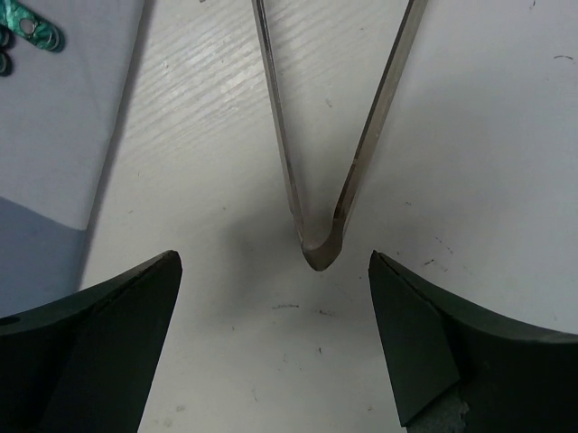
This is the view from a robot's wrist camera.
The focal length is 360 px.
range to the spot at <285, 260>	7.7in
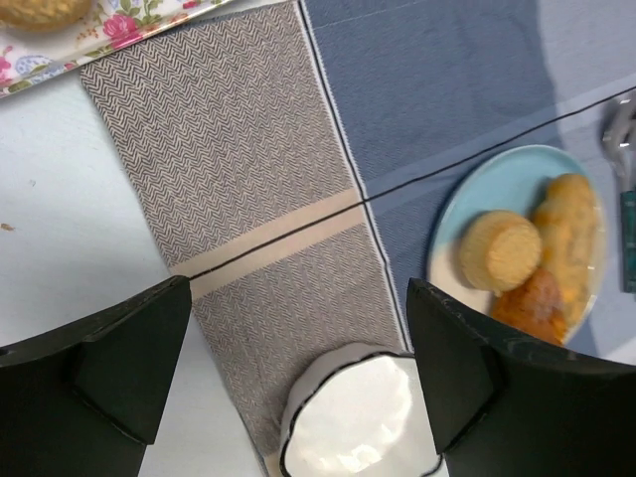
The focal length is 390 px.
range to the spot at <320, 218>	11.4in
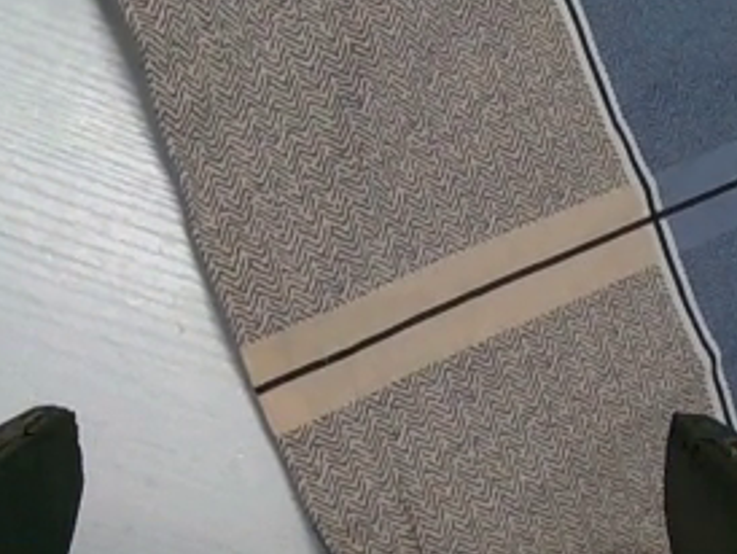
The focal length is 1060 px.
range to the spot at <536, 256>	13.4in
